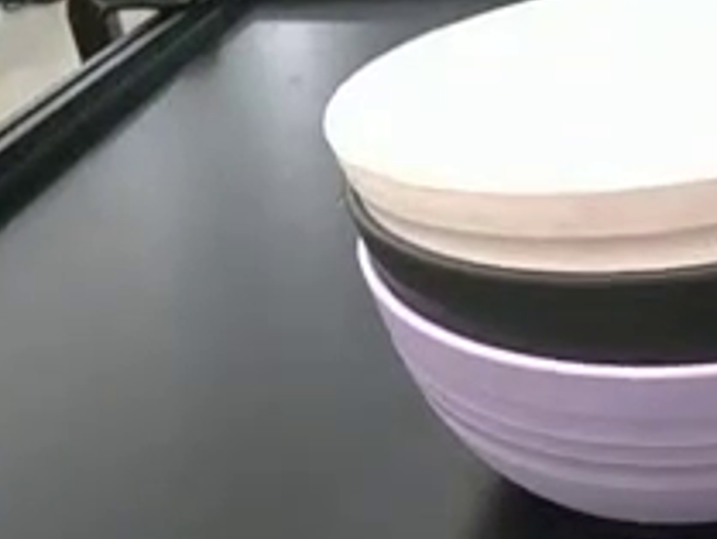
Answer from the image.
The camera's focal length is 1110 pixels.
The spot at pixel (234, 272) has a depth from the camera of 45.4cm.
Going straight from the spot at pixel (121, 520) to the spot at pixel (166, 176) covers 24.3cm.
Straight-line distance, the spot at pixel (313, 406) to the spot at pixel (234, 272): 10.5cm.
Checking the spot at pixel (451, 283) against the spot at pixel (121, 520), the farther from the camera turns out to be the spot at pixel (121, 520).
Out of the spot at pixel (173, 430) and the spot at pixel (166, 176), the one further from the camera is the spot at pixel (166, 176).
The spot at pixel (313, 406) appears at a camera distance of 36.2cm.
